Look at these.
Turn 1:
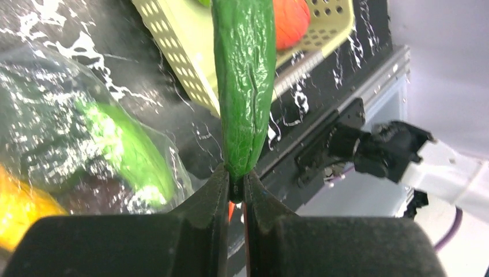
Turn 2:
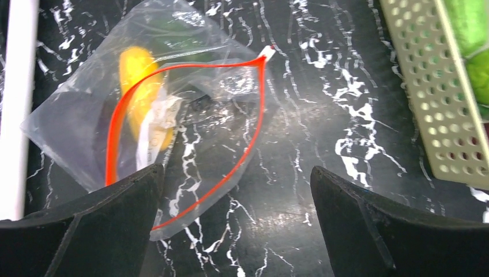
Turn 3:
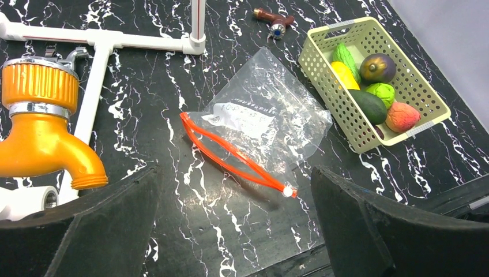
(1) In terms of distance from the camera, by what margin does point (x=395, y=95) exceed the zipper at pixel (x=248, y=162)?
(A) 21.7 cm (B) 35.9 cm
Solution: (A)
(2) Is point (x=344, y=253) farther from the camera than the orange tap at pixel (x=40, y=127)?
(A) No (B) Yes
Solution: (A)
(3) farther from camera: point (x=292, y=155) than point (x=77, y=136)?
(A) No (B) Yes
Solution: (B)
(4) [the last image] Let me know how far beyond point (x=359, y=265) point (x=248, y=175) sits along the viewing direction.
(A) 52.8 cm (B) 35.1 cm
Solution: (B)
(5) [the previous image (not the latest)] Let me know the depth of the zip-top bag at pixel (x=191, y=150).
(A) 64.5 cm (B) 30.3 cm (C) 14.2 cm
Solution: (B)
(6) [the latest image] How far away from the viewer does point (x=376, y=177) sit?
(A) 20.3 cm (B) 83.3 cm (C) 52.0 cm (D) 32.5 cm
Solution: (C)
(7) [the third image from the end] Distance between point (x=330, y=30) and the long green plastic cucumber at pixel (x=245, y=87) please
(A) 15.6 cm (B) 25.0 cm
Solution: (B)
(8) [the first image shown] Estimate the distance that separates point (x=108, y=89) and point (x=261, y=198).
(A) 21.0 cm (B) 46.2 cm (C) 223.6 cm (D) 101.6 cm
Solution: (A)
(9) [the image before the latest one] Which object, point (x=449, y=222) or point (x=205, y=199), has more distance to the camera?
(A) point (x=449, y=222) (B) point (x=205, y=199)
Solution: (B)
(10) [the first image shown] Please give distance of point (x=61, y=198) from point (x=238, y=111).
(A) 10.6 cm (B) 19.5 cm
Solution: (B)
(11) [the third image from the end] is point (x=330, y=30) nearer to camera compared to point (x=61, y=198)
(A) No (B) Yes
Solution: (A)
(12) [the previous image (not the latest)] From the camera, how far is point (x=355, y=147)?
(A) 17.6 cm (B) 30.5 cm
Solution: (B)
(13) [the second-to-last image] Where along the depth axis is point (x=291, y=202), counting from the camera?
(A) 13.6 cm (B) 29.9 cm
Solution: (B)
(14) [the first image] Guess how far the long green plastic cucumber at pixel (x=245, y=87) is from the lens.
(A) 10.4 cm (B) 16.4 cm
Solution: (A)
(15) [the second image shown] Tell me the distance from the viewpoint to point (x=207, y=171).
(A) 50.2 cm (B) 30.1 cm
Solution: (B)
